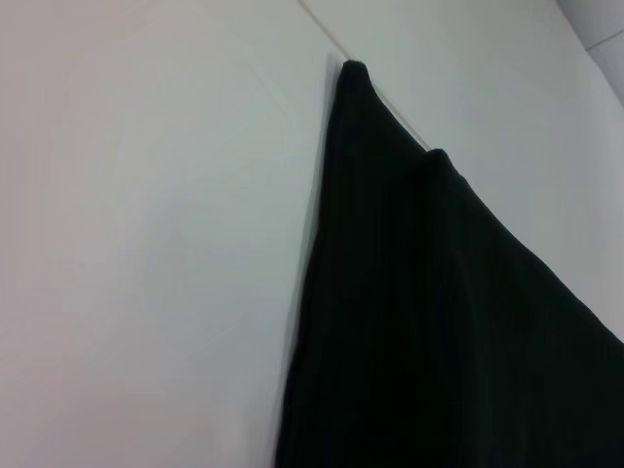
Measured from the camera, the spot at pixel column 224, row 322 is 7.4 inches away.
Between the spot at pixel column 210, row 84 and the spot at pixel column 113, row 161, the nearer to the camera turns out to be the spot at pixel column 113, row 161.
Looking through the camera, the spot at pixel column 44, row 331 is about 5.7 inches away.
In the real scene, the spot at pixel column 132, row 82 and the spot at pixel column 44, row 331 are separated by 3.5 inches, point to point.
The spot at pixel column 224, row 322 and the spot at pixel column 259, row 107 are 3.8 inches apart.
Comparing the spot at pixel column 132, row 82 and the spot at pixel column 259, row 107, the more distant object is the spot at pixel column 259, row 107.
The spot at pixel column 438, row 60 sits 16.1 inches from the camera.
